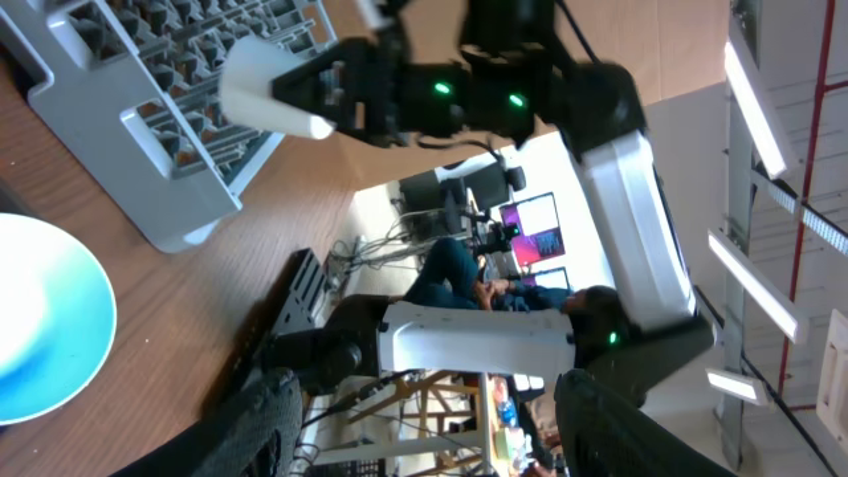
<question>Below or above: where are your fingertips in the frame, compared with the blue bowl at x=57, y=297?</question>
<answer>Below.</answer>
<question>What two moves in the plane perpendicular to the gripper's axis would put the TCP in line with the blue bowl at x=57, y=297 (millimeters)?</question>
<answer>Left 254 millimeters; down 93 millimeters.</answer>
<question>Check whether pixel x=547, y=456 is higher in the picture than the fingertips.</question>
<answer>No.</answer>
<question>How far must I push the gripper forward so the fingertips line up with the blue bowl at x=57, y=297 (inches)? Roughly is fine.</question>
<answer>7 inches.</answer>
